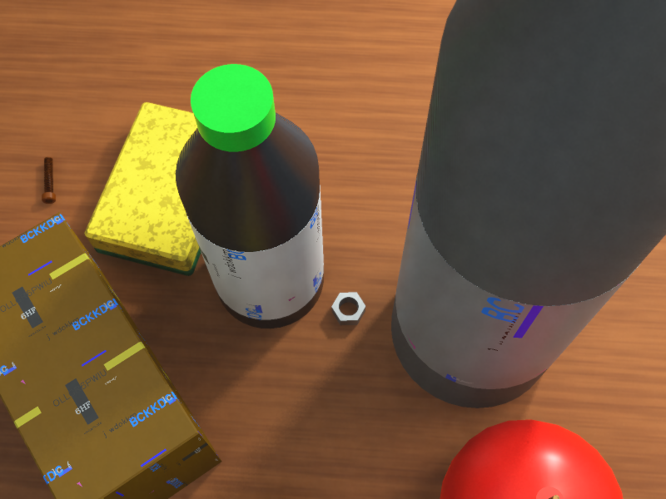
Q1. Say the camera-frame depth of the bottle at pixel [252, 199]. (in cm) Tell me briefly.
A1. Roughly 31.3 centimetres from the viewpoint.

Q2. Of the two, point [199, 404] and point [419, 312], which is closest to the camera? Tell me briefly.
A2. Closer: point [419, 312]

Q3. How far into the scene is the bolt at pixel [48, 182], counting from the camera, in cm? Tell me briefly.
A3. Roughly 46.5 centimetres from the viewpoint.

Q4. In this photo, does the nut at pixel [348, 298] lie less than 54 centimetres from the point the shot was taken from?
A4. yes

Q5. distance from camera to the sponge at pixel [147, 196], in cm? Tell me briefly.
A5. About 44.0 centimetres from the camera.

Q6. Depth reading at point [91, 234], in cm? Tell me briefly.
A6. 43.1 centimetres from the camera.

